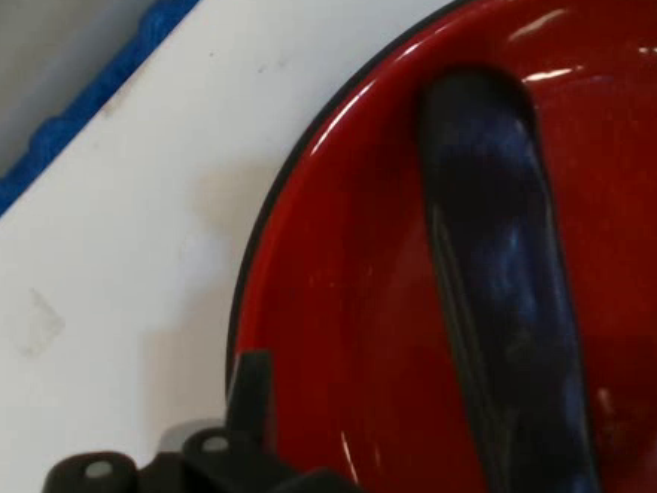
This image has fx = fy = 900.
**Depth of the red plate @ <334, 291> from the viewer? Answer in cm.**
28.7

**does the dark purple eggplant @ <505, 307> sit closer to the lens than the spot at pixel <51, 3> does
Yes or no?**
Yes.

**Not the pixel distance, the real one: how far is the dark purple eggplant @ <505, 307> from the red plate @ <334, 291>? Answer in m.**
0.062

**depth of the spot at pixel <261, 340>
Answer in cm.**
26.6

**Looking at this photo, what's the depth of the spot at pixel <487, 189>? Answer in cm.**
24.7

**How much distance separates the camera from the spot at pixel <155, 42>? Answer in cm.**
51.2

